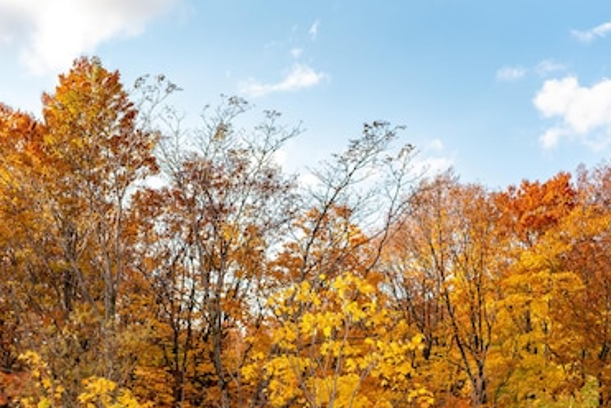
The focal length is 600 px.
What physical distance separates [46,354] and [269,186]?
531cm

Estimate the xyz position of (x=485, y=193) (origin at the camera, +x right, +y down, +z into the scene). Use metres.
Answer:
(4.44, -0.25, 14.62)

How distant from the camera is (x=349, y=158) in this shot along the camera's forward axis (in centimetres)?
1345

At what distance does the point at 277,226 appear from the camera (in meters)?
12.9

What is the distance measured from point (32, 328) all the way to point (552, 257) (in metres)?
11.2

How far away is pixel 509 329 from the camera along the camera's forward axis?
12918mm

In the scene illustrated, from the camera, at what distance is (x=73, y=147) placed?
12396 millimetres

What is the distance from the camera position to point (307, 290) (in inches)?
229

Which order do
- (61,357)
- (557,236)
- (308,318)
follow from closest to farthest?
(308,318)
(61,357)
(557,236)

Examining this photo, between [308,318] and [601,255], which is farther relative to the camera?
[601,255]

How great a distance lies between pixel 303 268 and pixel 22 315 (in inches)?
218

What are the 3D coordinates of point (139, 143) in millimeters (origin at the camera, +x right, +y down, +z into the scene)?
(-3391, -1205, 12710)

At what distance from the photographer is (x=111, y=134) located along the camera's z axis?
12.6 m

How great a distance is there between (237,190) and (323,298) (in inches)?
237

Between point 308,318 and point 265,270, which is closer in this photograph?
point 308,318

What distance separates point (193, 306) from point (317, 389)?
7.82 meters

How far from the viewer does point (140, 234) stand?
47.4 feet

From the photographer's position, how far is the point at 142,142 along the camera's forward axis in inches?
500

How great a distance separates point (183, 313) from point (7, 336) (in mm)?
3758

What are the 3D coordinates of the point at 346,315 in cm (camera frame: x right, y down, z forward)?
(42, 112, 592)

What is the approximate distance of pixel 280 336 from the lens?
626cm

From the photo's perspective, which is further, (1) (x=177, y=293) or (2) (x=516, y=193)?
(2) (x=516, y=193)

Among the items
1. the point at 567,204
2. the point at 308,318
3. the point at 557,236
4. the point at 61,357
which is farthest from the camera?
the point at 567,204
